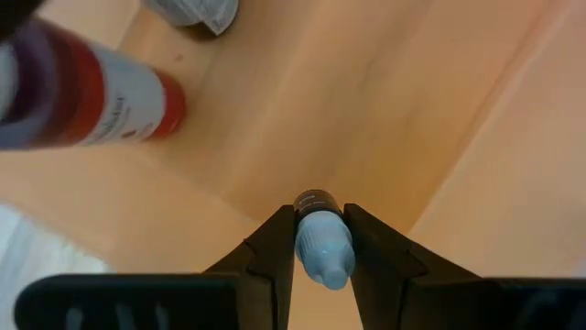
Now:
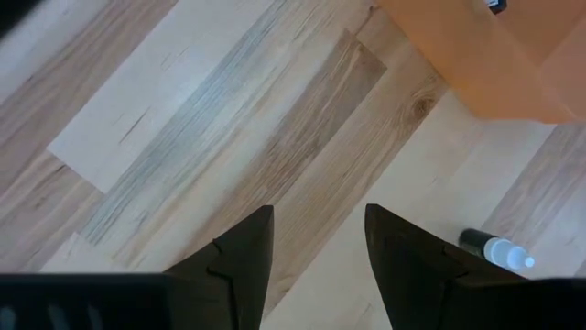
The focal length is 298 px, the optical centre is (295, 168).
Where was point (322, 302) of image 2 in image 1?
out of view
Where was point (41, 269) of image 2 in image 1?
out of view
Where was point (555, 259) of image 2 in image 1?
out of view
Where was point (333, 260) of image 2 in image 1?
out of view
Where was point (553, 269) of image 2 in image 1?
out of view
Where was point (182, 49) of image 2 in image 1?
out of view
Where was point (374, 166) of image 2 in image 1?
out of view
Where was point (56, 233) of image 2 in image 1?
out of view
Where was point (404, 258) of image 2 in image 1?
on the gripper
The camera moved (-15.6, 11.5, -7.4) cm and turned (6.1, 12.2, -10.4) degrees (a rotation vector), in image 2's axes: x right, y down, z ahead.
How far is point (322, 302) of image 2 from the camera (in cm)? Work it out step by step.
Match in image 1: out of view, so can't triangulate
Estimated depth ≈ 20.5 cm
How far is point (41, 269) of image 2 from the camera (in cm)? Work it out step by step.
Match in image 1: out of view, so can't triangulate
Estimated depth ≈ 17.8 cm
